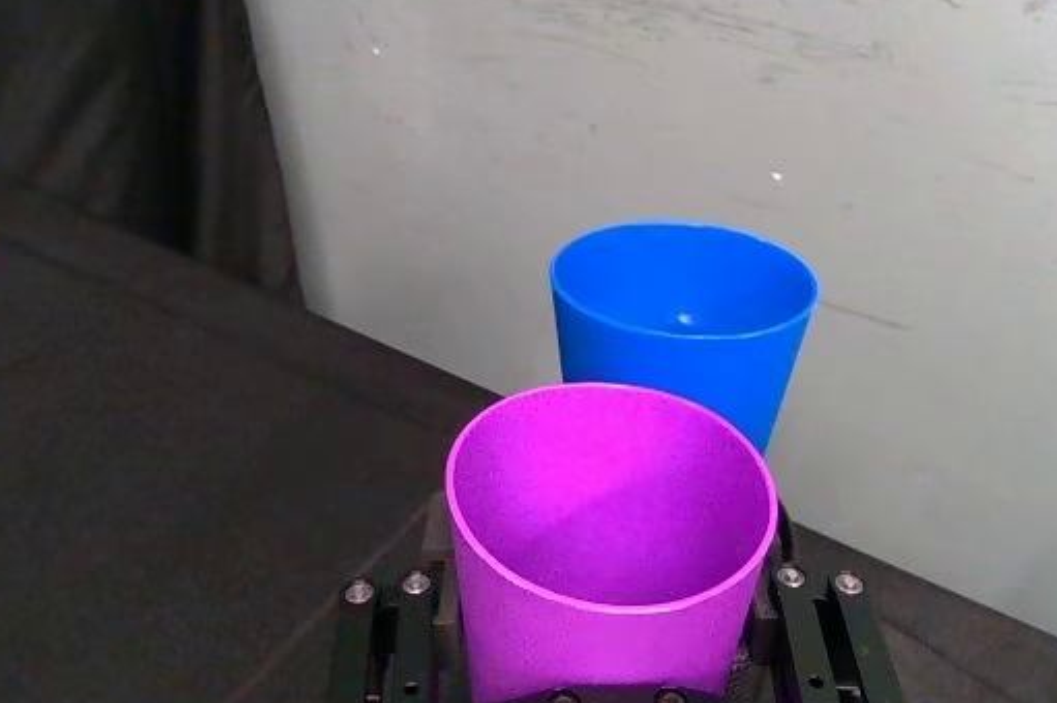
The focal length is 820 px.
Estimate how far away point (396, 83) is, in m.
0.788
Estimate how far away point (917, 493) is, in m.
0.624
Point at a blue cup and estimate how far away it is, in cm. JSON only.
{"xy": [696, 313], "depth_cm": 22.6}
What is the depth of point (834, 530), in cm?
68.8
